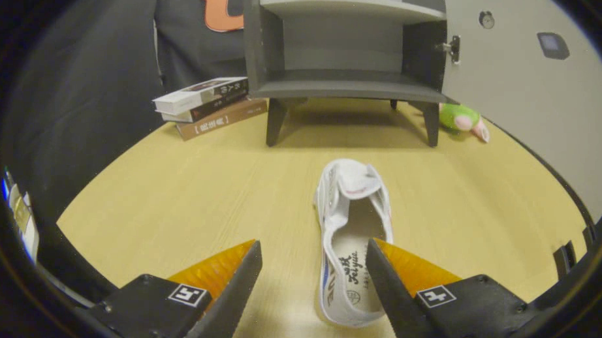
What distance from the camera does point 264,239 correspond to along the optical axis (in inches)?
5.39

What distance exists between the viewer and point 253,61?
0.15 metres

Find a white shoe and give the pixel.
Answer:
[352,237]

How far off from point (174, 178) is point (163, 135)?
0.13 metres

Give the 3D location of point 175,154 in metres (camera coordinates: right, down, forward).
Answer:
(-0.148, -0.019, 0.221)

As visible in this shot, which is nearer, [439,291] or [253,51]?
[439,291]

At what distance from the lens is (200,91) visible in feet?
0.71

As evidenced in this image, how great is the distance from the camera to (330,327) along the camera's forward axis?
8.6 cm

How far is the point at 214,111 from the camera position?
0.25 m

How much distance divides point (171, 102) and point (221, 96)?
6.6 cm

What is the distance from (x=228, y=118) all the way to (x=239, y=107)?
0.02m

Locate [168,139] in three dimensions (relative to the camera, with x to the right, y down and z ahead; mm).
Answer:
(-185, -47, 254)

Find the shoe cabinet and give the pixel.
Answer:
(345,35)

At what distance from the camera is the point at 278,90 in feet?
0.54

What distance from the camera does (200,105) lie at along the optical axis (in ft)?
0.74

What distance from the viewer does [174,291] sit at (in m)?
0.06

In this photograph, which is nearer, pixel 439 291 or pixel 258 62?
pixel 439 291

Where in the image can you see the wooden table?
[181, 205]

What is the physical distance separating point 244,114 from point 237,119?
0.042ft
